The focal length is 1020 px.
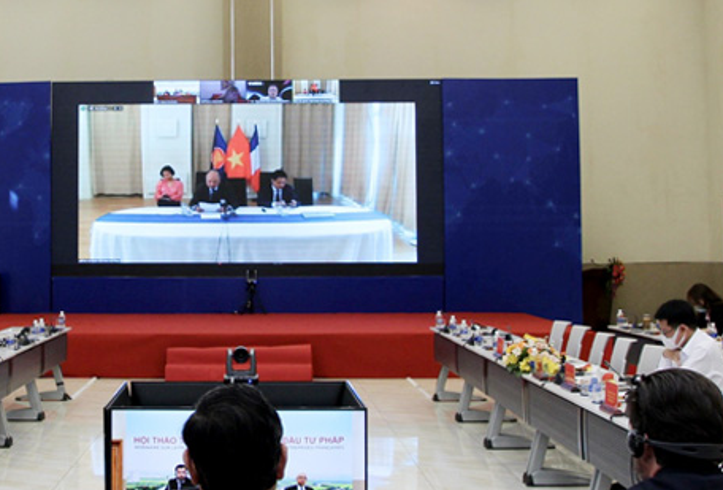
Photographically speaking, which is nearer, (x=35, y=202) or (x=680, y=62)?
(x=35, y=202)

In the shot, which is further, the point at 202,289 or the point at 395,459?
the point at 202,289

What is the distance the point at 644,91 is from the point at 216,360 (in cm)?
753

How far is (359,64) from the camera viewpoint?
535 inches

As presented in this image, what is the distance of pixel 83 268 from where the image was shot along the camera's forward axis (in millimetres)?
11739

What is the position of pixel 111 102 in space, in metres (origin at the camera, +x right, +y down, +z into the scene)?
(-2.98, -1.70, 11.89)

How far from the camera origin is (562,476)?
6.67m

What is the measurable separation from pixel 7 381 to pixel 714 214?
10.2 meters

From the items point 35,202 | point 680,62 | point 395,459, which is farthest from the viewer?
point 680,62

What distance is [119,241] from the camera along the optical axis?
1183 centimetres

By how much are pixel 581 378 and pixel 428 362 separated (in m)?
4.63

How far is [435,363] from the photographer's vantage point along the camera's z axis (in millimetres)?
10642

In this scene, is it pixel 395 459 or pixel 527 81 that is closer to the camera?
pixel 395 459

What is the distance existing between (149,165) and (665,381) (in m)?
10.4

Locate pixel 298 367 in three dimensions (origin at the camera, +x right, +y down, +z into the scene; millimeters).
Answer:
(-585, 1105, 9481)

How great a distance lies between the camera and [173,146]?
39.6 ft

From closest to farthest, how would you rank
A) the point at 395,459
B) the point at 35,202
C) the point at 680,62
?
the point at 395,459 → the point at 35,202 → the point at 680,62

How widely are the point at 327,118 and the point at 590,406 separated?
294 inches

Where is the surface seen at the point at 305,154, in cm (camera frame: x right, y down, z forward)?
(-68, -108, 1225)

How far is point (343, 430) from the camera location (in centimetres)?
405

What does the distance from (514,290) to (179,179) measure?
4.11 metres

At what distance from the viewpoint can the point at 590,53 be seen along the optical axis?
1407 cm

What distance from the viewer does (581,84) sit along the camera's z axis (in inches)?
555
